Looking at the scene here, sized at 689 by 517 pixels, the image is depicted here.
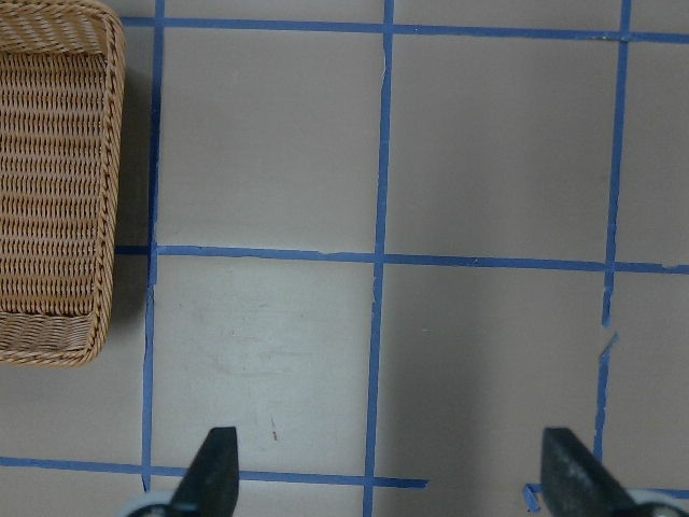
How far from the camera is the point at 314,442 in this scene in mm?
533

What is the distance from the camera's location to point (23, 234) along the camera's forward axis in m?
0.52

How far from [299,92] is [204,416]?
0.36m

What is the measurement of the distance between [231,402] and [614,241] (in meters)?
0.44

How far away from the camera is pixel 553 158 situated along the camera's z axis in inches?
20.35

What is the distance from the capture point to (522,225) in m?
0.52

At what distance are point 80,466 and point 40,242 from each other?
245mm

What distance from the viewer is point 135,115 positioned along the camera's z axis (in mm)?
523

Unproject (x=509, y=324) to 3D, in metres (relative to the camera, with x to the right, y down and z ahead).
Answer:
(0.170, 0.067, 0.524)

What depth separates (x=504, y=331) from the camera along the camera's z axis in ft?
1.72

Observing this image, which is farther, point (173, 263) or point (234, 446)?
point (173, 263)

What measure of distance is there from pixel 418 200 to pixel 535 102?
157mm

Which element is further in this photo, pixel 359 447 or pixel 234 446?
pixel 359 447

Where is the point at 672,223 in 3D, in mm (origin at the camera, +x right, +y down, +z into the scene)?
(338, -39, 518)

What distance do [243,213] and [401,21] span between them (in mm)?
257

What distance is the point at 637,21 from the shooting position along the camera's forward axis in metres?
0.51

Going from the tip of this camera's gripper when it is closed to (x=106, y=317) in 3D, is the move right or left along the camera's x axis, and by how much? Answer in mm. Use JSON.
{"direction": "left", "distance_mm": 240}

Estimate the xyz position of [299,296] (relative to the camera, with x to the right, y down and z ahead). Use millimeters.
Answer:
(-50, 38, 527)

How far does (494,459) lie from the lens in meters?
0.53

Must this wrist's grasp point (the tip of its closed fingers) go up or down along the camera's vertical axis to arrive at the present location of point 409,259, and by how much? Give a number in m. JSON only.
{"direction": "up", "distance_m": 0.059}

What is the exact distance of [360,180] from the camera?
0.52 meters

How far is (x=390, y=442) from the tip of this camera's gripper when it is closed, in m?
0.40

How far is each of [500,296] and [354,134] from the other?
0.748 feet

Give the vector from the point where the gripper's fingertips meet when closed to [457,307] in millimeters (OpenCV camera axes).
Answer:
(103, -8, 364)

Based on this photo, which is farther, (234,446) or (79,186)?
(79,186)
